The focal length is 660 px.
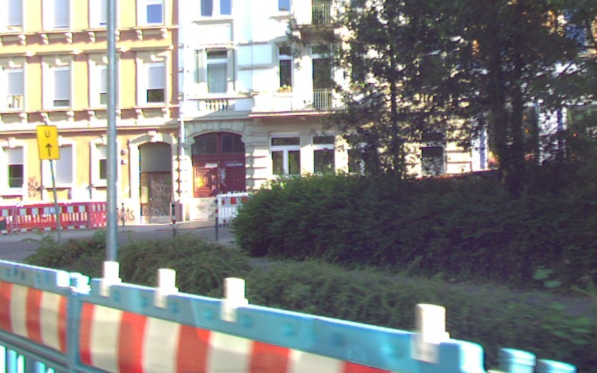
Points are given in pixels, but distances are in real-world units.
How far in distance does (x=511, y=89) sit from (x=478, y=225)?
243 cm

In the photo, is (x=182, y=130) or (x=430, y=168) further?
(x=182, y=130)

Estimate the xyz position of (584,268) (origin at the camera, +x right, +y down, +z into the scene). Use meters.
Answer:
(3.73, 1.05, 8.35)

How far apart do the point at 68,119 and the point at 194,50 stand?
21.3 feet

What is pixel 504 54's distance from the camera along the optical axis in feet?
33.7

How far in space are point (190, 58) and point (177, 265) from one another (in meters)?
23.0

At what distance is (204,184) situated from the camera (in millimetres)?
29904

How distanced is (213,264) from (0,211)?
24.7 meters

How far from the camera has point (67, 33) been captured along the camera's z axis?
101ft

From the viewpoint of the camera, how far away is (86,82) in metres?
30.7

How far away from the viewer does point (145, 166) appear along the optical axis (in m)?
30.5

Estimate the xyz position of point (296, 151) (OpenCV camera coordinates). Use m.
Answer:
(-0.01, -1.50, 28.89)

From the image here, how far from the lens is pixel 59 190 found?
30.9 m

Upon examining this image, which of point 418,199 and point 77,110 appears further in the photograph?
point 77,110

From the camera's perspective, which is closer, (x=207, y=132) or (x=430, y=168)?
(x=430, y=168)

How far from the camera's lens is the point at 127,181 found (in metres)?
30.3

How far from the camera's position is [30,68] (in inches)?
1228

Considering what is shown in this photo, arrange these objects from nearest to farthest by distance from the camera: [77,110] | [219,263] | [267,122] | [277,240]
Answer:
1. [219,263]
2. [277,240]
3. [267,122]
4. [77,110]

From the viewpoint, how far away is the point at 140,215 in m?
30.4

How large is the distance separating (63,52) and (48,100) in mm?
2207

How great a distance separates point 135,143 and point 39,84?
5273 mm

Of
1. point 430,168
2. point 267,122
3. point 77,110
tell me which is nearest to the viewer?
point 430,168

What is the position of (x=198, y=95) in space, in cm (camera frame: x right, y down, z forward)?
(-431, -389, 2963)
